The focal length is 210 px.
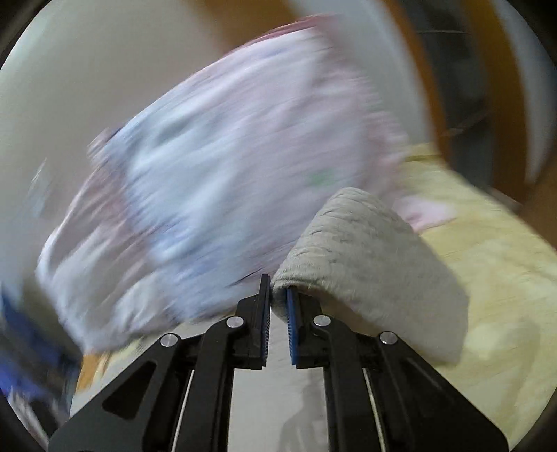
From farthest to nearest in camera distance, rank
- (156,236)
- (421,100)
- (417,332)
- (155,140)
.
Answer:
1. (421,100)
2. (156,236)
3. (155,140)
4. (417,332)

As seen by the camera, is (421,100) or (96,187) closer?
(96,187)

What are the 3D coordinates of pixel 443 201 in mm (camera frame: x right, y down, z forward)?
(251, -37, 253)

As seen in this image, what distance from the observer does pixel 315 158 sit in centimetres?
21.7

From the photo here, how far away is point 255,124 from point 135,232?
26.9 cm

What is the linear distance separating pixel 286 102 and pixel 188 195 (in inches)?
6.36

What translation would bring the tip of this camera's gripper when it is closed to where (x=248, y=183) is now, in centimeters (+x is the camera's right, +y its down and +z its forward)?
(-3.3, -8.2, 9.7)

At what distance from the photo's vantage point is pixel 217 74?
8.92 inches

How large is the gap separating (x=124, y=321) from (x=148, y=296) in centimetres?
10.8

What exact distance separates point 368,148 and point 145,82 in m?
0.415

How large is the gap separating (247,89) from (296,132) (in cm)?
8.5

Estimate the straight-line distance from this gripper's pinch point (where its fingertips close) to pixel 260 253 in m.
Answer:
0.119

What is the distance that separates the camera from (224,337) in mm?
65

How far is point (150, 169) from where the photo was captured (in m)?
0.261

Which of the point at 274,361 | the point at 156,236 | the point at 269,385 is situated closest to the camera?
the point at 269,385

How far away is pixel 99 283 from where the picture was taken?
29.9 centimetres

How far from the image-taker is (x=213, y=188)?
23.5 centimetres

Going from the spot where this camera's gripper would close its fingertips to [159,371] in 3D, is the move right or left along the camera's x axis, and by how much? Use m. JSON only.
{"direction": "left", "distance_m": 0.037}

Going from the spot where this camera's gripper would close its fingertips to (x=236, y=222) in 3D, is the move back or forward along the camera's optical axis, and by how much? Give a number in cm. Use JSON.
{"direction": "forward", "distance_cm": 10.9}

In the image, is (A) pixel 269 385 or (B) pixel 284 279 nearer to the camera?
(B) pixel 284 279

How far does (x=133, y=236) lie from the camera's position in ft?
1.032

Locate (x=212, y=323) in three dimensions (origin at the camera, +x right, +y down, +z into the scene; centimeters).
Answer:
(-10.3, 15.3, 30.0)

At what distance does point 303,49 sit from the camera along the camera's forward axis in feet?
0.689

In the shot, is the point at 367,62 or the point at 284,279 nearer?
the point at 284,279

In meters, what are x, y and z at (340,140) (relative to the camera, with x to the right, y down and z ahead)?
(0.069, -0.093, 0.214)

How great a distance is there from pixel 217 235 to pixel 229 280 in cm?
6.4

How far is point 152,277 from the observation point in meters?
0.337
